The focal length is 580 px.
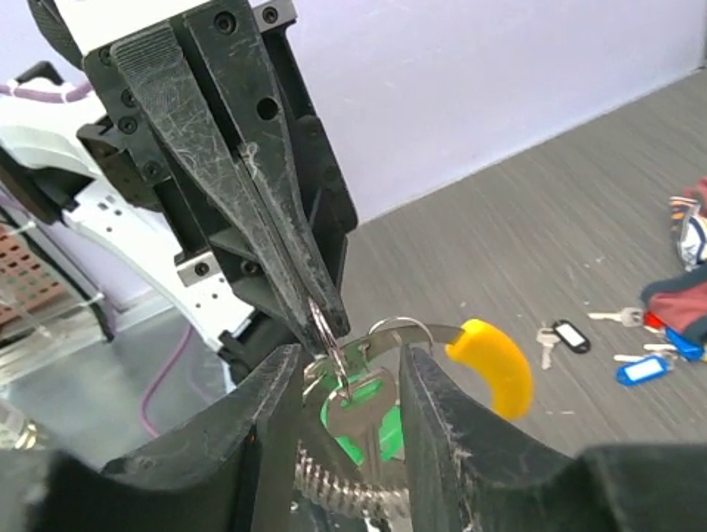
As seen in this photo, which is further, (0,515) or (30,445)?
(30,445)

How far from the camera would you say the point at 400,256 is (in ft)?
2.569

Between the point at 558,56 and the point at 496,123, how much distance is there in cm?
12.4

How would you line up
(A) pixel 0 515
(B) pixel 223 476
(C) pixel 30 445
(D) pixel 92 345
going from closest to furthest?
1. (A) pixel 0 515
2. (B) pixel 223 476
3. (C) pixel 30 445
4. (D) pixel 92 345

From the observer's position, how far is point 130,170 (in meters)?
0.346

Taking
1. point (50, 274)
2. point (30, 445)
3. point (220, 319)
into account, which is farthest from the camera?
point (50, 274)

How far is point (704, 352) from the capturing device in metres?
0.542

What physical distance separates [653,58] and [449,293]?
0.517 metres

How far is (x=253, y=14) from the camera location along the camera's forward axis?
200 millimetres

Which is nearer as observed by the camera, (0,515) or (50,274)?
(0,515)

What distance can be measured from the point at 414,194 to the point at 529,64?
9.86 inches

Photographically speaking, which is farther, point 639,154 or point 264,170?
point 639,154

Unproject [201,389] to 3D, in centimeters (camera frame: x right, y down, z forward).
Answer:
(-19.3, 15.7, 73.1)

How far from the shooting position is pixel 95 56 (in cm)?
20.0

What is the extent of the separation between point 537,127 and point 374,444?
2.680 feet

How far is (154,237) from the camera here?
543mm

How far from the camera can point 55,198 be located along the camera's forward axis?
1.724 feet

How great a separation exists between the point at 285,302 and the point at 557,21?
783mm

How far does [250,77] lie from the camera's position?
0.198 m

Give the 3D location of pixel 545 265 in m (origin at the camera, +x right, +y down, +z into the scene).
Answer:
(0.229, -0.001, 0.690)

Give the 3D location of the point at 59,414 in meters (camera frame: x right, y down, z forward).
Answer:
(-0.402, 0.203, 0.783)

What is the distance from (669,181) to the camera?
718 millimetres

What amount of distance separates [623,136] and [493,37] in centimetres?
22.6
